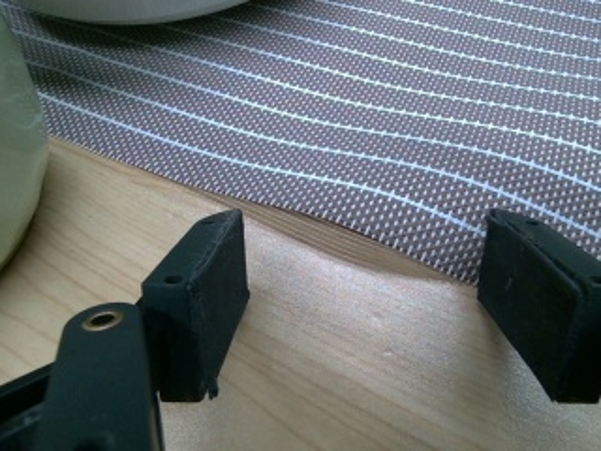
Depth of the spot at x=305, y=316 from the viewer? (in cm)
10.5cm.
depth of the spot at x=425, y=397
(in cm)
Around 9.2cm.
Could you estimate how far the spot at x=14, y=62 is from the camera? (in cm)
About 10.4cm.
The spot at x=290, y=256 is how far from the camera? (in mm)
The spot at x=290, y=256 sits about 114mm away.
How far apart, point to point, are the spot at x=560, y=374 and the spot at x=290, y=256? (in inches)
roughly 2.7in
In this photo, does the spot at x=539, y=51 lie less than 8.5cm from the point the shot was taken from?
no
